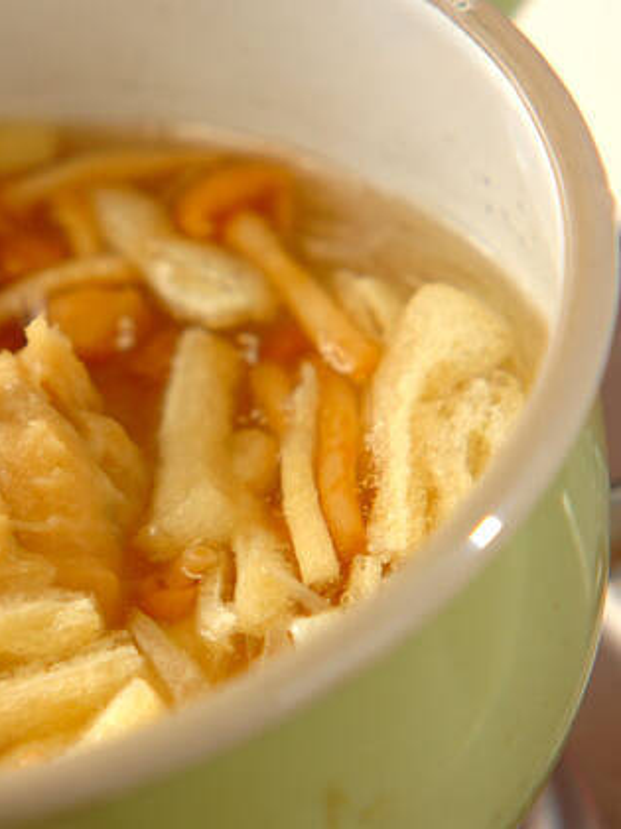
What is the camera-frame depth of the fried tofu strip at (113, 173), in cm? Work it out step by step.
Opposite edges: (7, 192), (207, 150)
Actual size across the view ≈ 2.9 cm
Size in pixels = sqrt((207 - 7)^2 + (192 - 150)^2) = 204 px
Focal length ≈ 8070 px
Depth = focal length * actual size / size in pixels = 8070 * 2.9 / 204 = 114.7 cm
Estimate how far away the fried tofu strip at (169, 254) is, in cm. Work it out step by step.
Opposite edges: (93, 198), (270, 317)
Actual size across the view ≈ 3.0 cm
Size in pixels = sqrt((270 - 93)^2 + (317 - 198)^2) = 213 px
Depth = focal length * actual size / size in pixels = 8070 * 3.0 / 213 = 113.7 cm
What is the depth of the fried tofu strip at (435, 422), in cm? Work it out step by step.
Opposite edges: (490, 307), (368, 551)
Actual size across the view ≈ 3.7 cm
Size in pixels = sqrt((490 - 368)^2 + (551 - 307)^2) = 273 px
Depth = focal length * actual size / size in pixels = 8070 * 3.7 / 273 = 109.4 cm
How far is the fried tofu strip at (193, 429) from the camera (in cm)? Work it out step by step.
Opposite edges: (199, 328), (172, 557)
Actual size across the view ≈ 3.2 cm
Size in pixels = sqrt((199 - 172)^2 + (557 - 328)^2) = 231 px
Depth = focal length * actual size / size in pixels = 8070 * 3.2 / 231 = 111.8 cm
